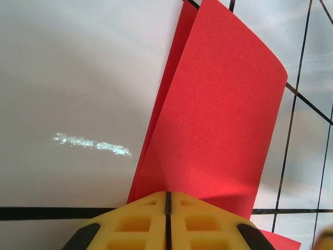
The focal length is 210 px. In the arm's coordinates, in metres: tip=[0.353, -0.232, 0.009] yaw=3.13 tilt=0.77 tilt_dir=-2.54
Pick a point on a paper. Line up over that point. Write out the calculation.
Paper: pixel (218, 104)
Going straight down, the gripper lands at: (165, 199)
Error right in the image: about 0.035 m
Error up in the image: about 0.044 m
Image right, in the arm's axes = (cos(yaw), sin(yaw)) = (cos(3.13), sin(3.13)) = (-1.000, 0.012)
Image up, in the arm's axes = (-sin(yaw), cos(yaw)) = (-0.012, -1.000)
Move = error right * image right + error up * image up = 0.035 * (-1.000, 0.012) + 0.044 * (-0.012, -1.000) = (-0.036, -0.044) m
Target = tip + move = (0.353, -0.232) + (-0.036, -0.044) = (0.317, -0.276) m
Length of the move = sqrt((-0.036)^2 + (-0.044)^2) = 0.057 m
Already lined up (within 0.02 m)? 0.057 >= 0.02, so no
